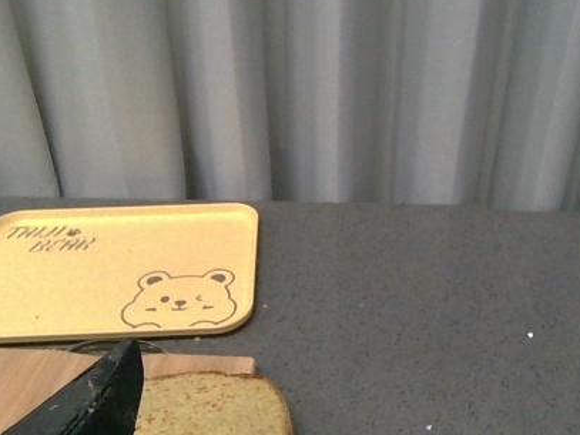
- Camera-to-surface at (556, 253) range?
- approx. 59.8 cm
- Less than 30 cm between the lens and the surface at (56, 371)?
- no
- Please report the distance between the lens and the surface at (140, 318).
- approx. 51.7 cm
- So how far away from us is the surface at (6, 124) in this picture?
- approx. 68.4 cm
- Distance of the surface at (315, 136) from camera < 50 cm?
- no
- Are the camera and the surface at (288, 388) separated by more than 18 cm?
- yes
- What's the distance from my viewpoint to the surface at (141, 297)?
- approx. 54.8 cm
